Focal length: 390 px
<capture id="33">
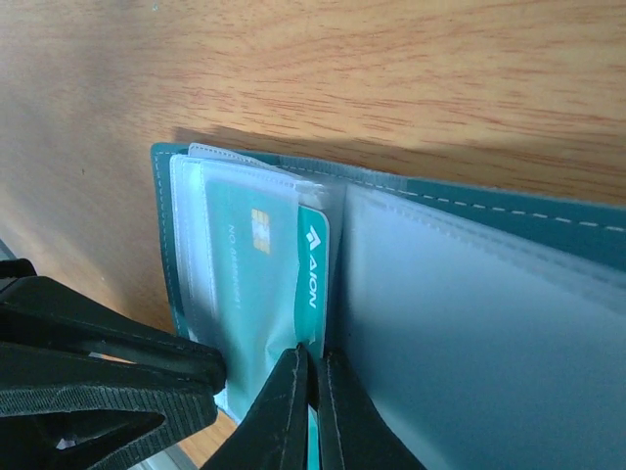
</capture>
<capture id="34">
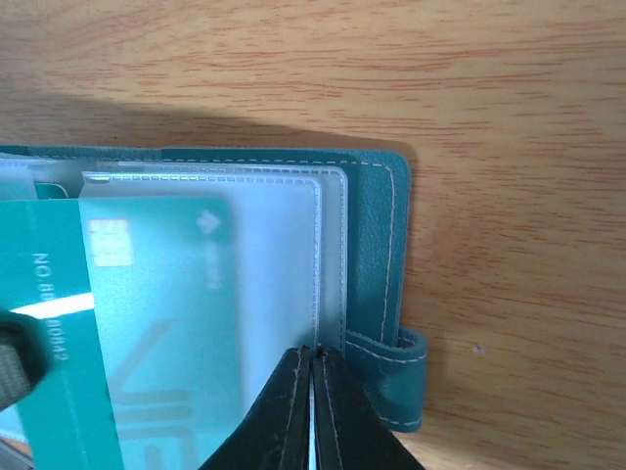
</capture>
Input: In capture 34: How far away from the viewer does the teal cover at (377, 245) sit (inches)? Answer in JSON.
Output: {"result_in": 3.4}
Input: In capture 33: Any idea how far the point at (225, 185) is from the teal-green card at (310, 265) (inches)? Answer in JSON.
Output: {"result_in": 1.4}
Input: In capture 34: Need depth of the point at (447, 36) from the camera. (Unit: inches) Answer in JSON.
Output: {"result_in": 3.0}
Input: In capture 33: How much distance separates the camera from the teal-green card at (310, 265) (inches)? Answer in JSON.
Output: {"result_in": 3.5}
